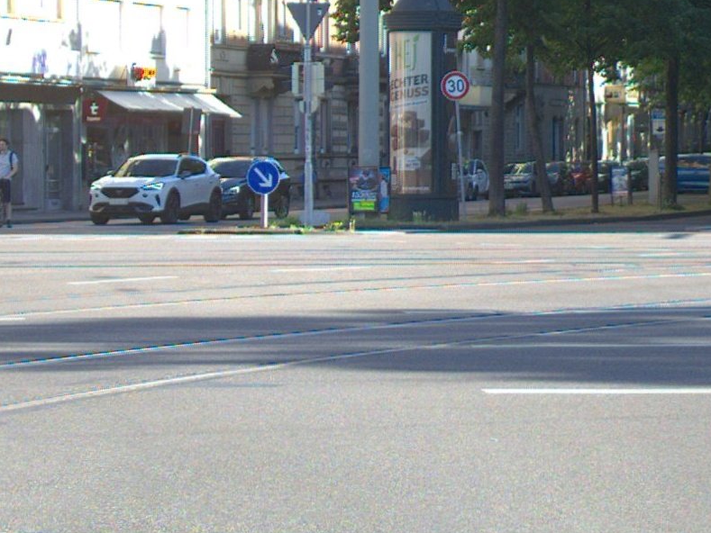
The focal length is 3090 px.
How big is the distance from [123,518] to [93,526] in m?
0.26

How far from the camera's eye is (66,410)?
15.8m

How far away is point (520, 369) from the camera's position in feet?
60.7

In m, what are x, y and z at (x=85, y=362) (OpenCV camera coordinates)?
(-1.66, 0.59, 18.97)

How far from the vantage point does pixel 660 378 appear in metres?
17.9

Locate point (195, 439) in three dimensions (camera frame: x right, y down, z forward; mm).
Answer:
(-745, 802, 14385)

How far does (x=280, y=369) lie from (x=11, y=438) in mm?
4129

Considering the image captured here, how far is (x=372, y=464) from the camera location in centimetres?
1342

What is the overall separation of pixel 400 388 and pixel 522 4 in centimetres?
5774

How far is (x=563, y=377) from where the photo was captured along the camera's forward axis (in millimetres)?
18124

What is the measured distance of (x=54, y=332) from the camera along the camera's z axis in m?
21.2

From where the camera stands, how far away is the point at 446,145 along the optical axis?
6493 cm

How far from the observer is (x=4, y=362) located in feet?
61.8

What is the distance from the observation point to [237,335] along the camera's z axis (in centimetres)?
2119

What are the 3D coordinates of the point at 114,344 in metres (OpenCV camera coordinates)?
(-1.58, 0.51, 20.30)
